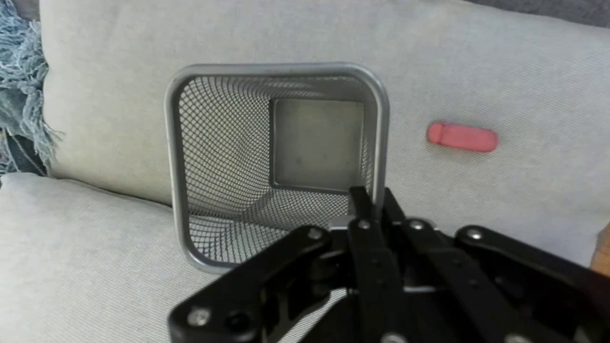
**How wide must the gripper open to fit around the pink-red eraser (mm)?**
20 millimeters

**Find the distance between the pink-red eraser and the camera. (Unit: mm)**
315 millimeters

